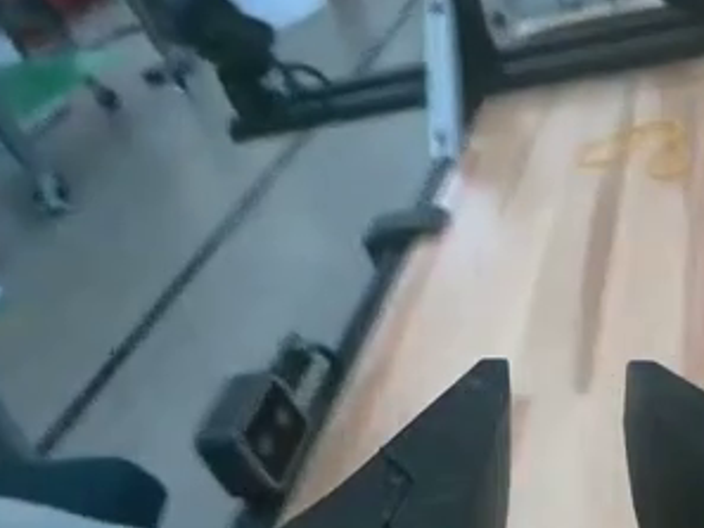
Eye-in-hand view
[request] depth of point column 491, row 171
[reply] The depth is 0.580 m.
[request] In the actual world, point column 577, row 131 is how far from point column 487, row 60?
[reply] ~0.140 m
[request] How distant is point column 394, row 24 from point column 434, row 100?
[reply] 3.272 m
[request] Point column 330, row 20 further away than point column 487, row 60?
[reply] yep
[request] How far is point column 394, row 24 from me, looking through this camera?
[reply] It's roughly 3.750 m from the lens.
